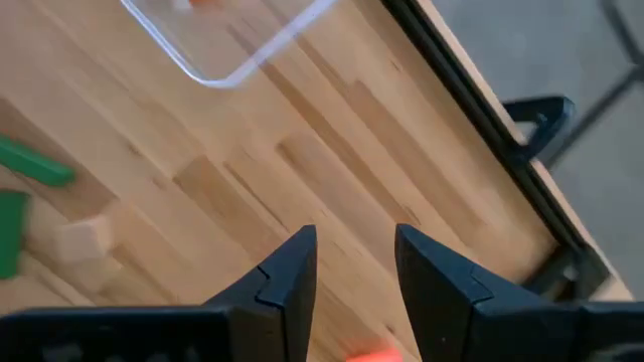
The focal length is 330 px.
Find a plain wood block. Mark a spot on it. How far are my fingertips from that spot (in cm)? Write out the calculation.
Where the fingertips would meet: at (360, 238), depth ~ 10.9 cm
Plain wood block: at (84, 236), depth ~ 29.6 cm
Ahead = object depth - fingertip depth = 29.6 - 10.9 = 18.7 cm
Right of the fingertips ~ -23.4 cm
Down from the fingertips ~ 3.1 cm
Total distance = sqrt(ahead**2 + right**2 + down**2) = sqrt(18.7**2 + (-23.4)**2 + 3.1**2) = 30.1 cm
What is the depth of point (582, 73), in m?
1.489
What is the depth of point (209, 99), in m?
0.309
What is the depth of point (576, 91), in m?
1.491
